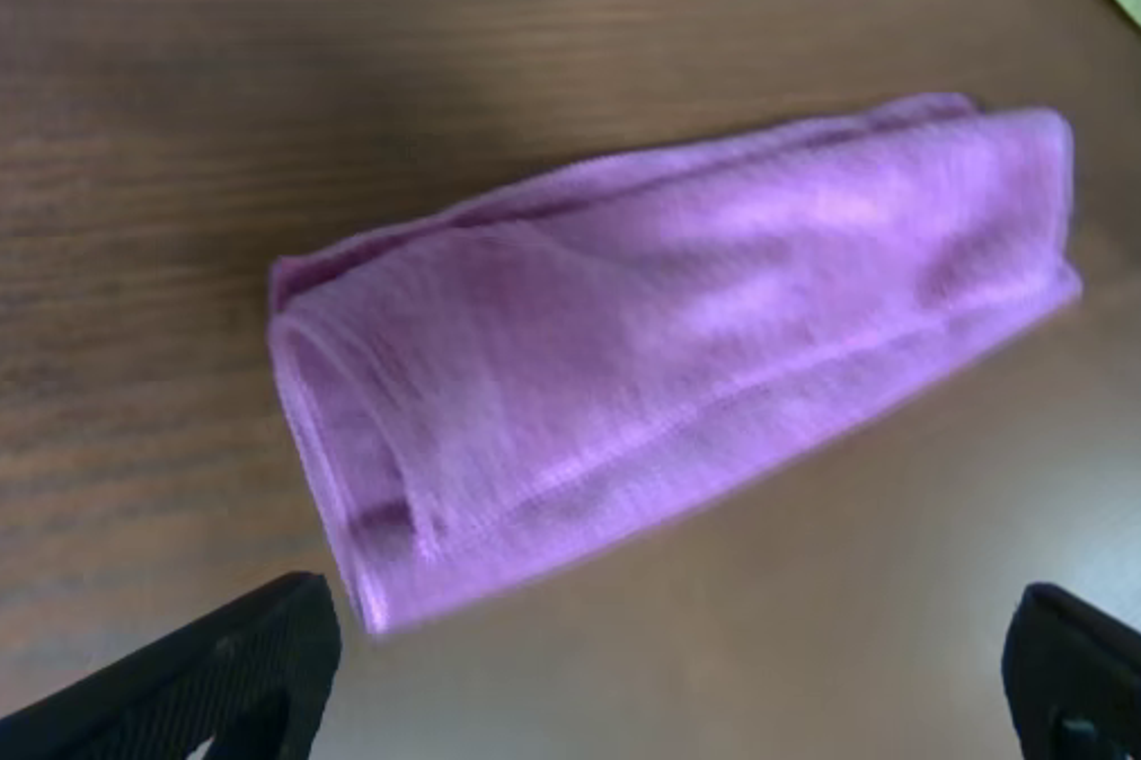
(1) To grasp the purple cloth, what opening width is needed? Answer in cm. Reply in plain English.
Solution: Somewhere near 11.0 centimeters.
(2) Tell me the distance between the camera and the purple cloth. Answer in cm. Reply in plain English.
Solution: It's 20.2 centimeters away.
